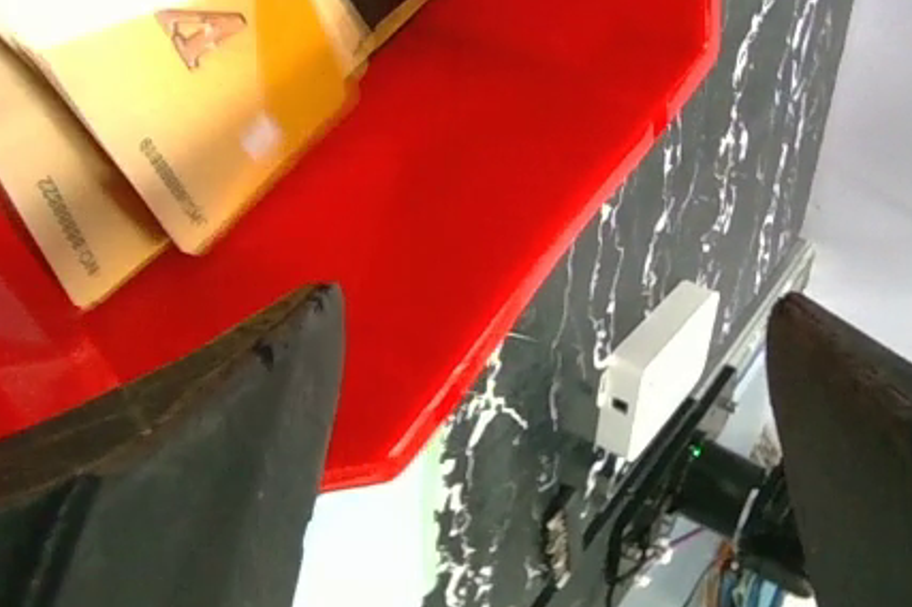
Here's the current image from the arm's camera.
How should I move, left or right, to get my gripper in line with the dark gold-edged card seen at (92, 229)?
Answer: left
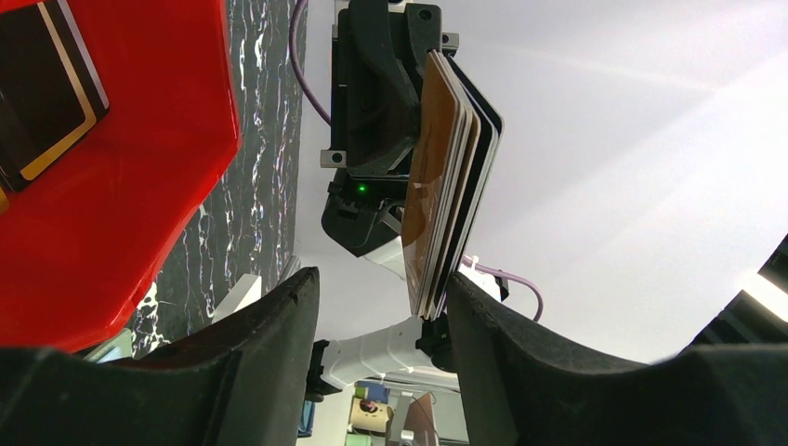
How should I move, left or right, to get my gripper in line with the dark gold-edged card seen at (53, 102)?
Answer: left
